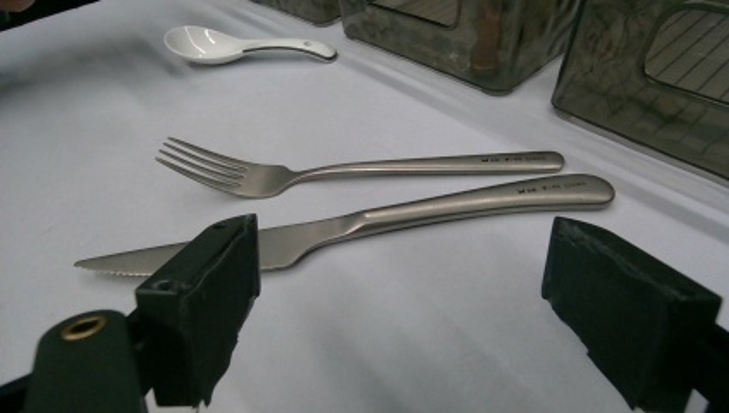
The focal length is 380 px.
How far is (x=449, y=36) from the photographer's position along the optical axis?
0.214m

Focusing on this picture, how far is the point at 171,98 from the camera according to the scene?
26.5 cm

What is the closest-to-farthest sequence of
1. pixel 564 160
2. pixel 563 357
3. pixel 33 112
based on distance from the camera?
pixel 563 357 < pixel 564 160 < pixel 33 112

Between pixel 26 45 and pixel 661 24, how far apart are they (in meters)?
0.524

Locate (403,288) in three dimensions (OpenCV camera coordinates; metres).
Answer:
(0.015, 0.031, 0.140)

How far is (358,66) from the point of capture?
259 millimetres

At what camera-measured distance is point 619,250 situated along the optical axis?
0.074m

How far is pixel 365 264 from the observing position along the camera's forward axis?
0.150 meters

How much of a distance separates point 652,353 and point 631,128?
0.475 feet

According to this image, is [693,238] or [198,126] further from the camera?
[198,126]

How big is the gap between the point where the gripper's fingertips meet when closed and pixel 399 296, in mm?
37

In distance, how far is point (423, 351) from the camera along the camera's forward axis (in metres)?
0.124

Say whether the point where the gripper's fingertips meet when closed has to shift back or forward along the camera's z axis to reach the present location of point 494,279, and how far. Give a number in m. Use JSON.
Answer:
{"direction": "forward", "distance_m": 0.025}

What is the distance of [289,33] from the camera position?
1.026 ft

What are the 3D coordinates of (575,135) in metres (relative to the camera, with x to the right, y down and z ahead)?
(0.105, -0.035, 0.185)

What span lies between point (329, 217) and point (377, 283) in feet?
0.134

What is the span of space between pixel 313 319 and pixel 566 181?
119mm

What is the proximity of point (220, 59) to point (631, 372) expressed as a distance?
0.297 meters

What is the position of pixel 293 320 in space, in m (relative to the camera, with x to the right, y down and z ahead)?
(-0.026, 0.042, 0.138)

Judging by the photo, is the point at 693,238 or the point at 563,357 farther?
the point at 693,238

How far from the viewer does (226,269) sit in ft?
0.246

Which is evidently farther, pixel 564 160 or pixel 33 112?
pixel 33 112

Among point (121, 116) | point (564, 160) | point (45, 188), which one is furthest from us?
point (121, 116)

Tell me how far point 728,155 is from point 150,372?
0.206 m

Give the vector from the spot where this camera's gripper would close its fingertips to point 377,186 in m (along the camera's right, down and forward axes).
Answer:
(-0.003, -0.016, 0.065)

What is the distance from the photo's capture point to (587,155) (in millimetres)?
174

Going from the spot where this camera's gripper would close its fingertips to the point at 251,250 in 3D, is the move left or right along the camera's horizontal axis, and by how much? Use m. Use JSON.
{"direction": "left", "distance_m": 0.036}
